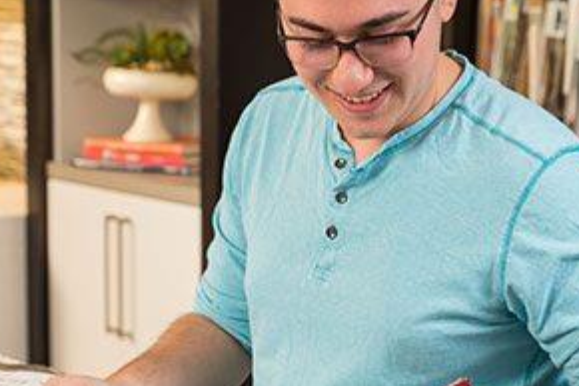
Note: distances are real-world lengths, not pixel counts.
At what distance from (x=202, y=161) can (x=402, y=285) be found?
7.33 ft

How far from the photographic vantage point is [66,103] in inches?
181

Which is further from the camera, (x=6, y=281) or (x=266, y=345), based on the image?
(x=6, y=281)

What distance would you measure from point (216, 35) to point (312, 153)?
200 cm

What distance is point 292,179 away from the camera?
1.92m

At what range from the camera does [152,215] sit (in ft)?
13.8

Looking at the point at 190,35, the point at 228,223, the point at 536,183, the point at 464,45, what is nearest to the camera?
the point at 536,183

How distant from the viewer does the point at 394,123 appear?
1.75 meters

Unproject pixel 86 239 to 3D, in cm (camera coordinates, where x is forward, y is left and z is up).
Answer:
(445, 56, -13)

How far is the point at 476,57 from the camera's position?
3.98 metres

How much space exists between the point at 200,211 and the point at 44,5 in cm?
90

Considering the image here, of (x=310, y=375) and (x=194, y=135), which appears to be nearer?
(x=310, y=375)

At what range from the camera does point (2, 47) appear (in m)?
5.36

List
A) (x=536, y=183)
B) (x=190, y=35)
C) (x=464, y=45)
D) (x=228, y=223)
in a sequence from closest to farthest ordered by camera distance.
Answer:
(x=536, y=183), (x=228, y=223), (x=464, y=45), (x=190, y=35)

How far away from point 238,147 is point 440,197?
0.37 metres

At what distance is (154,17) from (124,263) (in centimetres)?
83

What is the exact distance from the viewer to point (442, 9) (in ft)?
5.66

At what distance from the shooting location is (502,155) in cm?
174

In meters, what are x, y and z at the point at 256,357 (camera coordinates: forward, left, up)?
(1.95, 0.04, -0.20)

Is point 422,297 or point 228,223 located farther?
point 228,223

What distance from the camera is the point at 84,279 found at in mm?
4487

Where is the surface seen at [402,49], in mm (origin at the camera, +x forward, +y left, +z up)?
(1677, -119, 151)

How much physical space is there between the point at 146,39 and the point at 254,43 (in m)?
0.71
